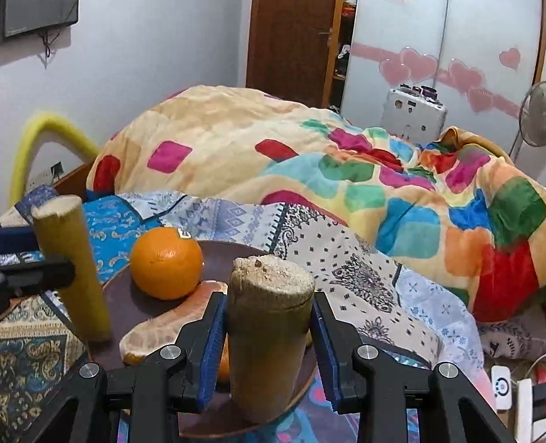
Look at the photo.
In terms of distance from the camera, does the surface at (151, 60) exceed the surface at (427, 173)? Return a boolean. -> true
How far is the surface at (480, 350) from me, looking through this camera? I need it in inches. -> 13.4 in or so.
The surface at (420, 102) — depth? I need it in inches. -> It's about 50.9 in away.
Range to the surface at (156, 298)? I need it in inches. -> Looks like 9.0 in.
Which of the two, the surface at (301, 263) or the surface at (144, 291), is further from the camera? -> The surface at (301, 263), I'd say.
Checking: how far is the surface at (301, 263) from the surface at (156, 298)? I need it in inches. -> Estimated: 7.7 in.
